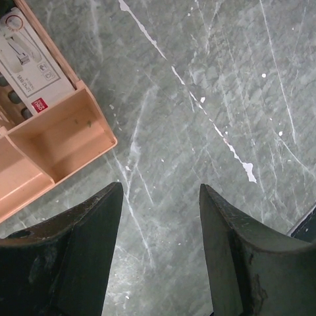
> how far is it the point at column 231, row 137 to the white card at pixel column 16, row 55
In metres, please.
0.289 metres
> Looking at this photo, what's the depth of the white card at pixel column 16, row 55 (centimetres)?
27.7 centimetres
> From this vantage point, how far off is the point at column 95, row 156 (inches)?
12.0 inches
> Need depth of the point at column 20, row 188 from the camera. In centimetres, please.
29.2 centimetres
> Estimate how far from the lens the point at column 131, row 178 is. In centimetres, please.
34.7 centimetres
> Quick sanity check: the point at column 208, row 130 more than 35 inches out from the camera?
no
